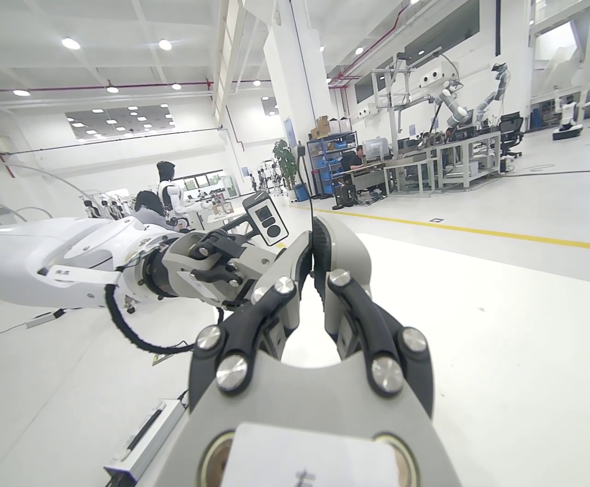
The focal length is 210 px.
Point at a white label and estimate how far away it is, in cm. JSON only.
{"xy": [265, 455], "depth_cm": 4.5}
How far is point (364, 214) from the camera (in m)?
3.31
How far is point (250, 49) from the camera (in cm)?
496.1
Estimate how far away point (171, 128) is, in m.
6.19
